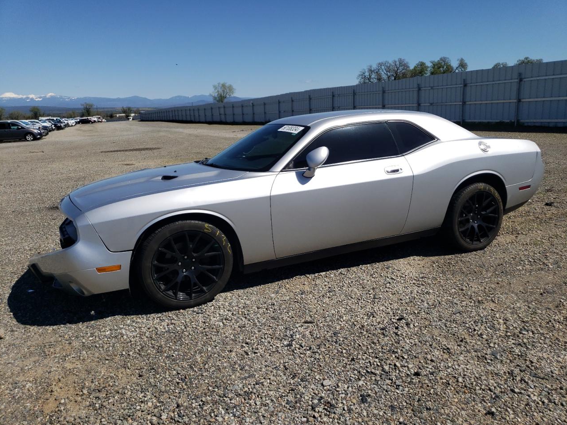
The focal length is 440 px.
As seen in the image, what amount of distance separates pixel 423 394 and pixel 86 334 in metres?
2.47

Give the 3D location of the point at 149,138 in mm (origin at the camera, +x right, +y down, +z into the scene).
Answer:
(-8907, -4913, 29506)

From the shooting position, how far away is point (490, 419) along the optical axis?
7.65 ft

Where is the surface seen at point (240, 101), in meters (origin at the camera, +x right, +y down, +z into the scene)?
(-4.80, -12.49, 49.82)

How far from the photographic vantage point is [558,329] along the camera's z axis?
3.15 metres

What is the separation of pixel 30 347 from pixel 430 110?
77.9ft

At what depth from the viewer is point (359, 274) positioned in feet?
14.1

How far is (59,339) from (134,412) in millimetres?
1206

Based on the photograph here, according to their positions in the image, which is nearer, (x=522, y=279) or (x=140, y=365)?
(x=140, y=365)

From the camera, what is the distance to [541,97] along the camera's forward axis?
18606mm

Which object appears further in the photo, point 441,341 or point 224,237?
point 224,237

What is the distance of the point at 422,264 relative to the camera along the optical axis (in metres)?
4.49

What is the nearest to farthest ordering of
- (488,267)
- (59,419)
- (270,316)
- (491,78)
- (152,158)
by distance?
1. (59,419)
2. (270,316)
3. (488,267)
4. (152,158)
5. (491,78)

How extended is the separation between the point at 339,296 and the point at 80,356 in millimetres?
2067

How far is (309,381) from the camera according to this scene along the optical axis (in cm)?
271

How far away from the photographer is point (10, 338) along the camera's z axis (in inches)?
133

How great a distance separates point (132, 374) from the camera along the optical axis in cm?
287

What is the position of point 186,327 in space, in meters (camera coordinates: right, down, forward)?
(-0.75, 0.89, 3.44)

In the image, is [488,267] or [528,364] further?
[488,267]

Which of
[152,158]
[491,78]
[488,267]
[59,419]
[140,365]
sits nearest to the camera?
[59,419]

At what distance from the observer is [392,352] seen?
9.77ft

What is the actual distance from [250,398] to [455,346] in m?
1.44

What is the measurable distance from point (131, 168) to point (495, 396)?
1220 centimetres
